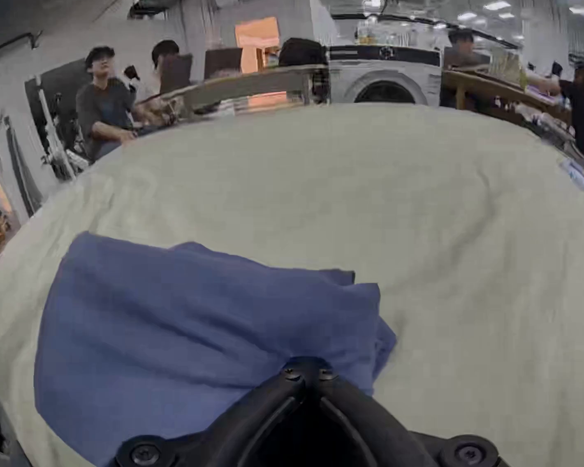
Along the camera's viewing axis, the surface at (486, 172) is 244 millimeters out.
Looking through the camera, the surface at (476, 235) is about 164 millimeters away.
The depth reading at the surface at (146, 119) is 1396 millimeters.
